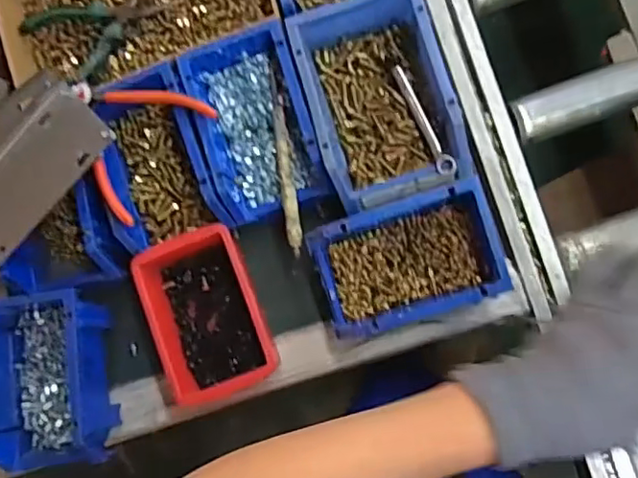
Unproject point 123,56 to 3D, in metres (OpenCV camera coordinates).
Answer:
(-0.193, -0.181, 0.628)

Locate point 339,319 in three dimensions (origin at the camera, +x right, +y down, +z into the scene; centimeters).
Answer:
(2.0, 7.4, 54.3)

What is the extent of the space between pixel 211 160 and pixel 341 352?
21.3 cm

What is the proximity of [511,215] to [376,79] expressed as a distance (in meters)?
0.187

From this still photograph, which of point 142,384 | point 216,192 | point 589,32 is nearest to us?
point 216,192

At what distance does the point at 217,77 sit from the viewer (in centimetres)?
59.2

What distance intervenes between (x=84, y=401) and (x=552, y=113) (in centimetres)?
52.6

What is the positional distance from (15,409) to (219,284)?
222 mm

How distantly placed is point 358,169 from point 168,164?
0.607ft

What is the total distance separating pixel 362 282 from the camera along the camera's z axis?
0.549 metres

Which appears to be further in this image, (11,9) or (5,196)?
(11,9)

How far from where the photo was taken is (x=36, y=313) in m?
0.599

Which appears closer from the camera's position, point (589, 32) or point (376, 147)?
point (376, 147)

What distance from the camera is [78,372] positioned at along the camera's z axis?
542 mm

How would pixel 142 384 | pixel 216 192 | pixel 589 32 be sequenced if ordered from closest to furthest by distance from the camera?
pixel 216 192 → pixel 142 384 → pixel 589 32

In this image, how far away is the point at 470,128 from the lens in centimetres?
60.6

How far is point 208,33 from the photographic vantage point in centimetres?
62.7

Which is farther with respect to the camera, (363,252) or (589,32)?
(589,32)

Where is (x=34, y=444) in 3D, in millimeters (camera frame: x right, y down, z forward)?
(-269, 197, 584)

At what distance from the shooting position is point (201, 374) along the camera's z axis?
1.897 ft

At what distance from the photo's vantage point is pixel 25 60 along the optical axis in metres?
0.624

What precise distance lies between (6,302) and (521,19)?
1.213 metres

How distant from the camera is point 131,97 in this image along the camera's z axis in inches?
22.14
